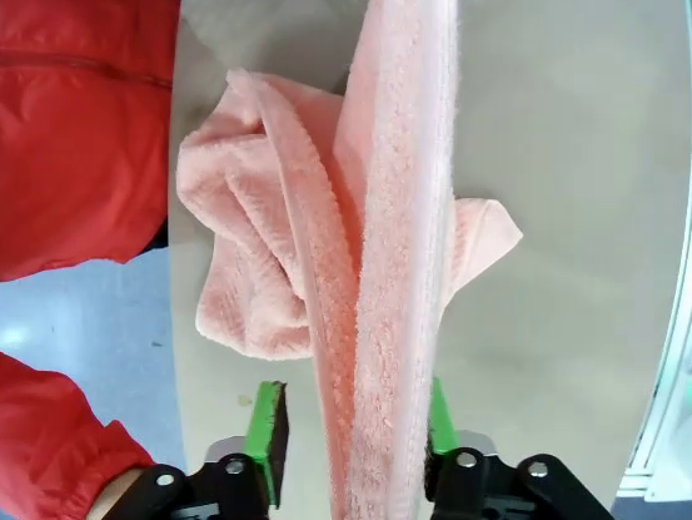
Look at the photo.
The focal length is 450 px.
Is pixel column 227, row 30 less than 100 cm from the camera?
yes
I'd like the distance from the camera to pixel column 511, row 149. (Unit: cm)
I'd say 43.2 cm.
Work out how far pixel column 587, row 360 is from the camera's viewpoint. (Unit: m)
Roughly 0.447 m from the viewpoint.
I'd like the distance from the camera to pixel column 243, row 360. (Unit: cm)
Somewhere near 54.2 cm.
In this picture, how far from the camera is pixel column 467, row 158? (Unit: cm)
Somewhere near 44.4 cm.
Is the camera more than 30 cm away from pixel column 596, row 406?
yes
